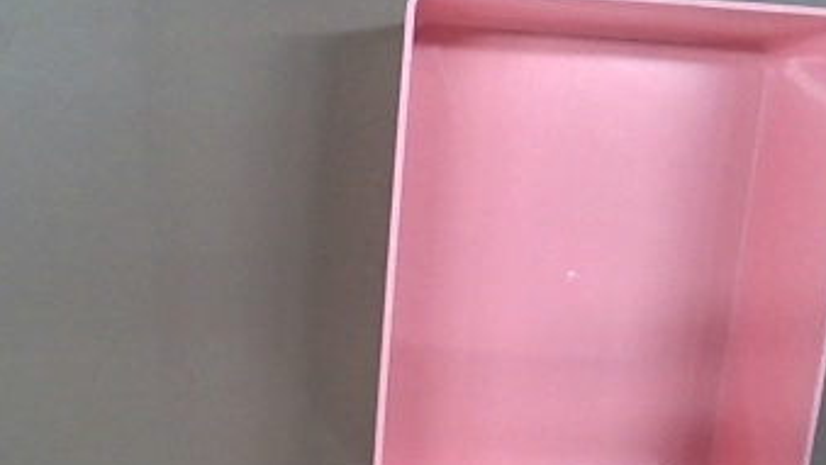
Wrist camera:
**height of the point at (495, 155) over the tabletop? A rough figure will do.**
It's 0 cm up.

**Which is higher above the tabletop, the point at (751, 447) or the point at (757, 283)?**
It's the point at (751, 447).

